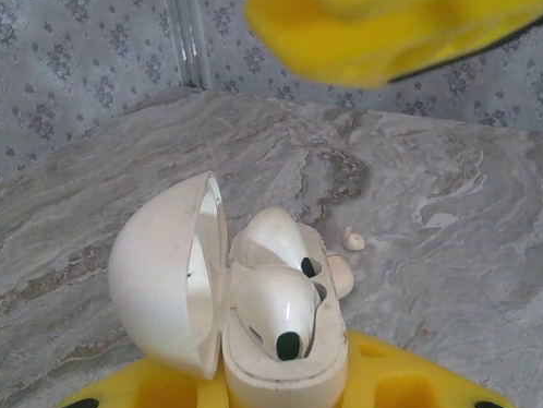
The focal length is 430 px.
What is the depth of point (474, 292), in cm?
32.5
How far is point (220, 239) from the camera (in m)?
0.074
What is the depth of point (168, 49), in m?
0.760
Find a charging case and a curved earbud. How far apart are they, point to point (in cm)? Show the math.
Charging case: pixel (176, 277), depth ≈ 5.9 cm
Curved earbud: pixel (277, 300), depth ≈ 6.4 cm
Offset across the image ≈ 1.5 cm
Depth offset = 6.4 − 5.9 = 0.5 cm
Straight-line distance = √(offset across the image² + depth offset²) = √(1.5² + 0.5²) = 1.6 cm
